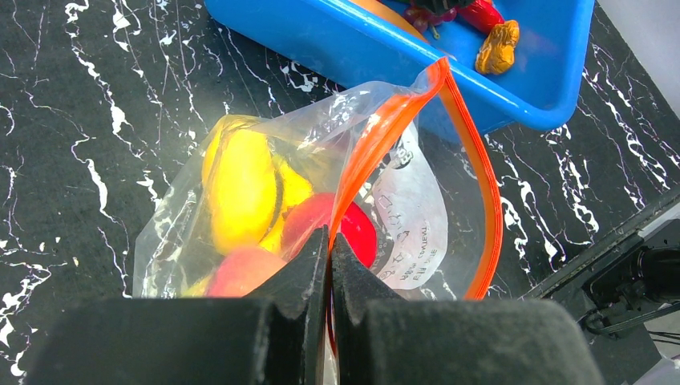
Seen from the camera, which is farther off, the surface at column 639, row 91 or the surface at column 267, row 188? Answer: the surface at column 639, row 91
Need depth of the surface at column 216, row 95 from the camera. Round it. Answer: approximately 35 cm
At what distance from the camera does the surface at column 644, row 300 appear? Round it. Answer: approximately 41 cm
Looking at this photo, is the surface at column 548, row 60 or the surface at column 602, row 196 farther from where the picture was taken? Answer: the surface at column 602, row 196
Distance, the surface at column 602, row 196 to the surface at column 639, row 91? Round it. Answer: approximately 21 cm
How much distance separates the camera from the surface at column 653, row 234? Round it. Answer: approximately 45 cm
